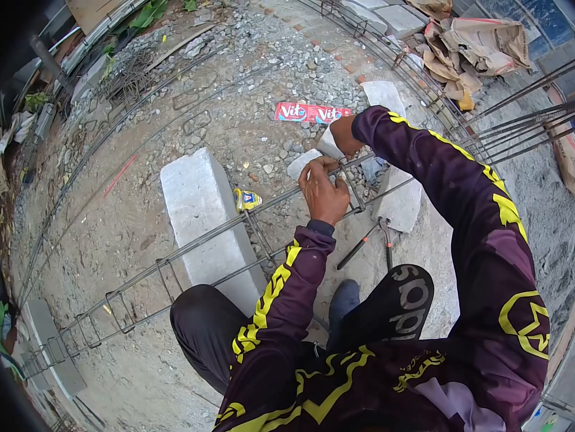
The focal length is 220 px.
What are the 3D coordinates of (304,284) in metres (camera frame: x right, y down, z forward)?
(0.026, 0.113, 0.354)

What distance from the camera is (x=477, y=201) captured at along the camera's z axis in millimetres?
197

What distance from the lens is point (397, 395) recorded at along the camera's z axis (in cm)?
15.9

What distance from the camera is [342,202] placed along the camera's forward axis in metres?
0.385

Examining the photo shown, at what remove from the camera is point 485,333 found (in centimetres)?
13.0

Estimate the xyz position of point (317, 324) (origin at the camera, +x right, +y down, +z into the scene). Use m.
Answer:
(0.090, 0.353, 0.653)

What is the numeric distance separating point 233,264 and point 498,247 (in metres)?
0.487

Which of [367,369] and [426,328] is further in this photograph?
[426,328]

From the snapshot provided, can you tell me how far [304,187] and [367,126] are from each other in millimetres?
180

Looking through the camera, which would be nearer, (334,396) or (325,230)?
(334,396)

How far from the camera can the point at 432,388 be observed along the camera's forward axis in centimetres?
13.0

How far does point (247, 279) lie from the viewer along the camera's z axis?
478mm

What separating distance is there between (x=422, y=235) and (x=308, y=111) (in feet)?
1.945

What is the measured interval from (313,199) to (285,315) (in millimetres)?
211

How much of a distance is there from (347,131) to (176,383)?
1.032 metres

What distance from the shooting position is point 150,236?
0.698 metres

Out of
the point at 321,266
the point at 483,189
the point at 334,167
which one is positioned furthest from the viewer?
the point at 334,167

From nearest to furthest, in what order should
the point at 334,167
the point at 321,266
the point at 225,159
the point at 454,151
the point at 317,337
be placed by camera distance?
the point at 454,151, the point at 321,266, the point at 334,167, the point at 317,337, the point at 225,159

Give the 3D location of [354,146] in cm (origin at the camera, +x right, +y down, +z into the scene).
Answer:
(11.8, -12.5, 37.2)

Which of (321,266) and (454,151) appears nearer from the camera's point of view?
(454,151)

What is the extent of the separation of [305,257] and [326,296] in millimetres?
359

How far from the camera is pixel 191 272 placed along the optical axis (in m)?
0.480

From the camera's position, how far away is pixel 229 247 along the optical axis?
0.488 m
